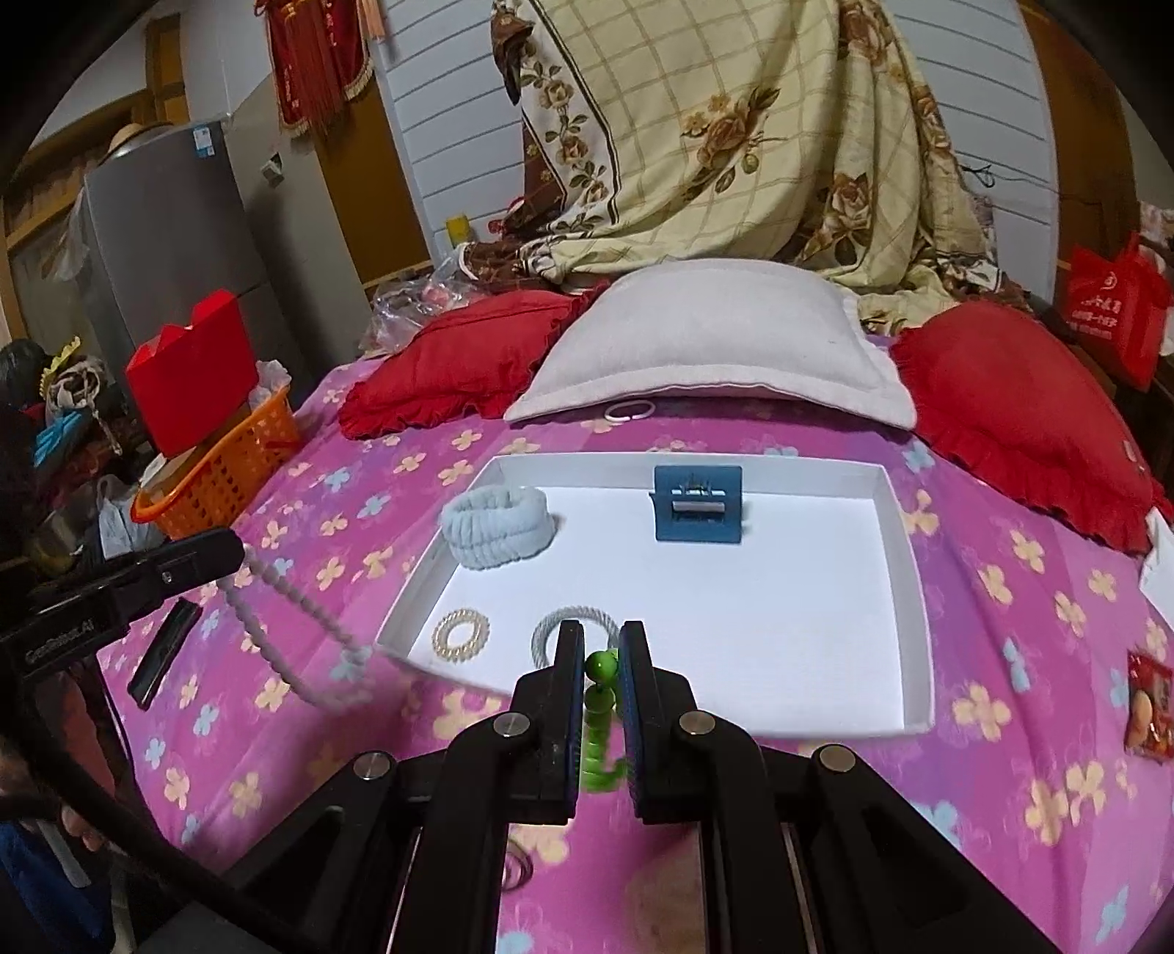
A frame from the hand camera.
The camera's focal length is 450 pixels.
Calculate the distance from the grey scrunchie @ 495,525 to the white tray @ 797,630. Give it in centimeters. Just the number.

22.4

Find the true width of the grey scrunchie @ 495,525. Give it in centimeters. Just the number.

8.2

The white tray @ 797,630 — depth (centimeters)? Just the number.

25.6

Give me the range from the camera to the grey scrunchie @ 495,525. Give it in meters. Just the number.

0.335

